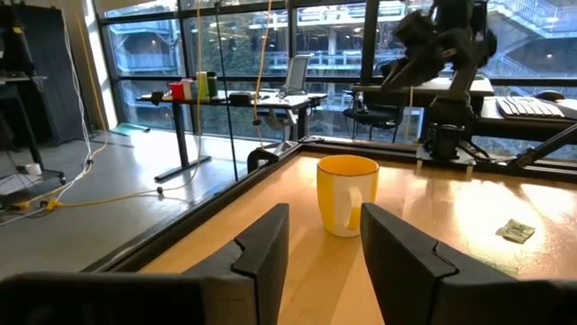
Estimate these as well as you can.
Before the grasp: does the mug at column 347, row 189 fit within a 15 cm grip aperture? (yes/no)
yes

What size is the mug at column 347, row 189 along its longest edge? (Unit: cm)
12.1 cm

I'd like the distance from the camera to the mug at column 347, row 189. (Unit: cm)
38.0 cm

